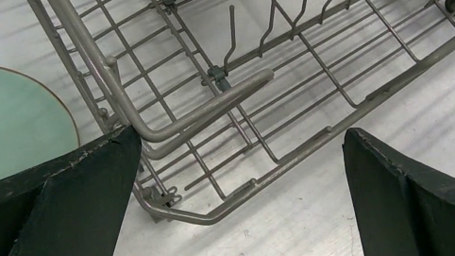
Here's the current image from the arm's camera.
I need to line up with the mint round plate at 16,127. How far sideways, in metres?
0.224 metres left
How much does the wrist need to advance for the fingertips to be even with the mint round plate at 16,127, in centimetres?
11.6 centimetres
